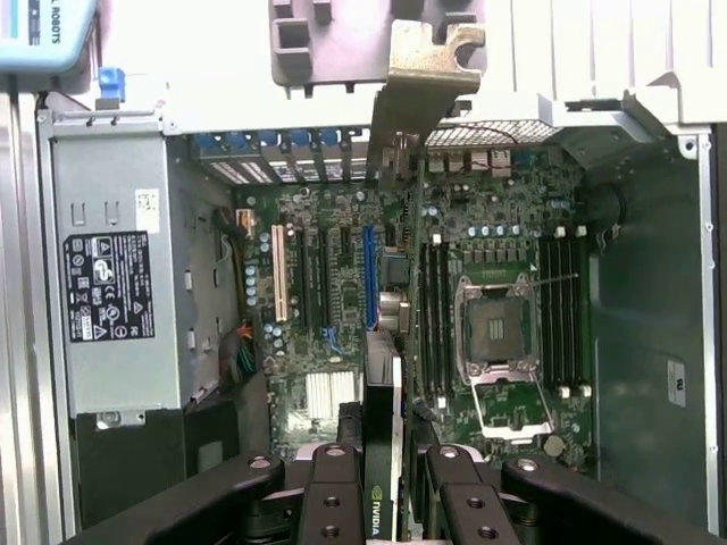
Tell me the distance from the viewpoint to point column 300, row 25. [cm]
The depth is 38.4 centimeters.
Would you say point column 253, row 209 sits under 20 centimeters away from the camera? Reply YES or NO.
NO
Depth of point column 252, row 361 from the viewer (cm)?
About 38.5 centimeters from the camera.
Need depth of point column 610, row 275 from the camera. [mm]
Roughly 391 millimeters.
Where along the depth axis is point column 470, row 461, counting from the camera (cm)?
Maybe 10.4 centimeters.
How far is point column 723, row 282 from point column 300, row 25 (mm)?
Close to 371 millimeters.
